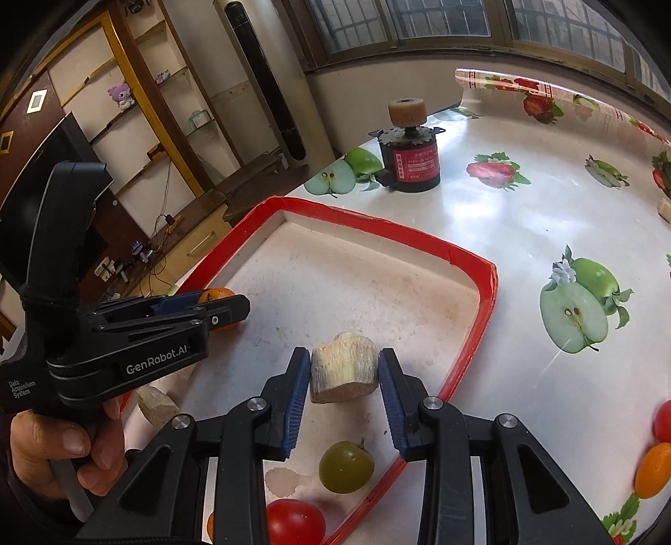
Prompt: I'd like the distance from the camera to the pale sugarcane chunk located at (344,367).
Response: Roughly 113 millimetres from the viewpoint.

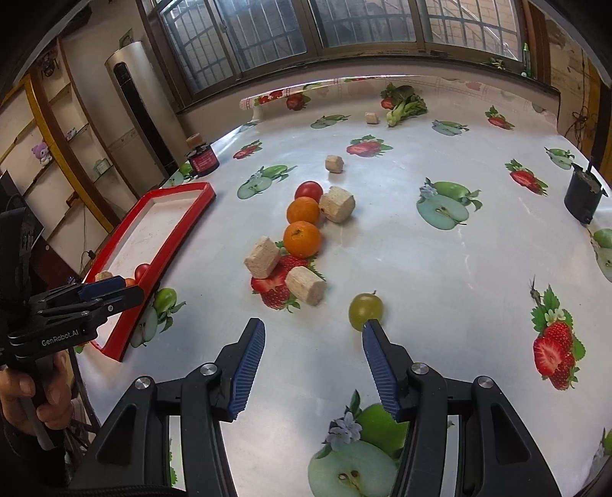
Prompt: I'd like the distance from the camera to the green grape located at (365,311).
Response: Roughly 157 millimetres from the viewpoint.

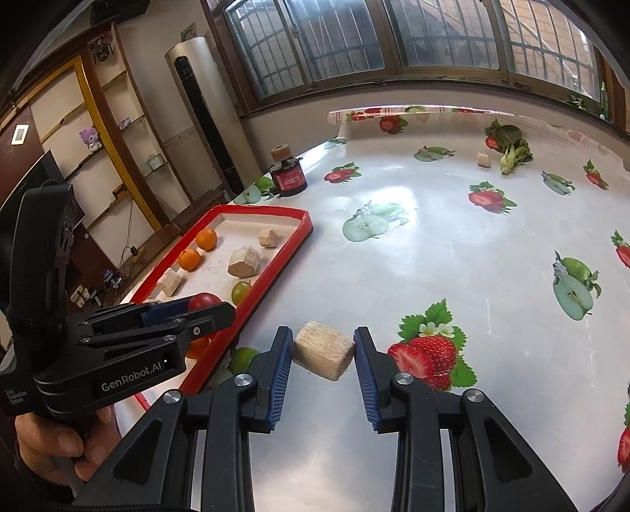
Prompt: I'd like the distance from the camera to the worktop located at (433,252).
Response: Roughly 238 millimetres from the viewpoint.

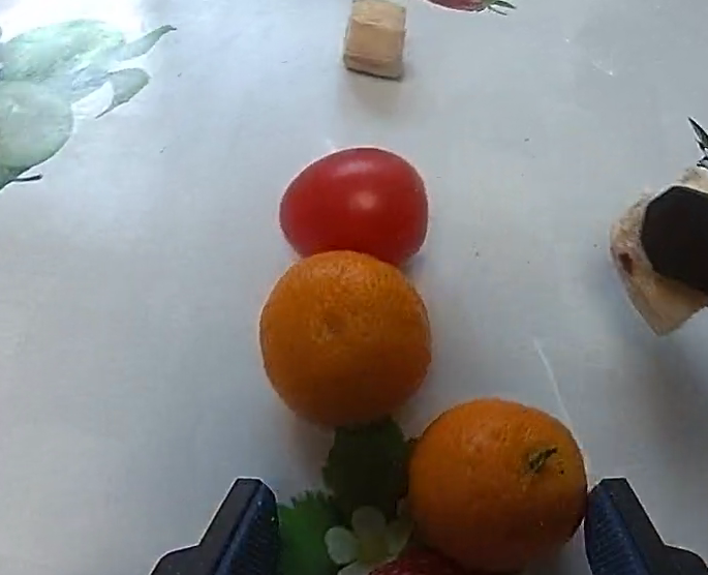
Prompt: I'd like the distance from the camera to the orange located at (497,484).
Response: Roughly 108 millimetres from the viewpoint.

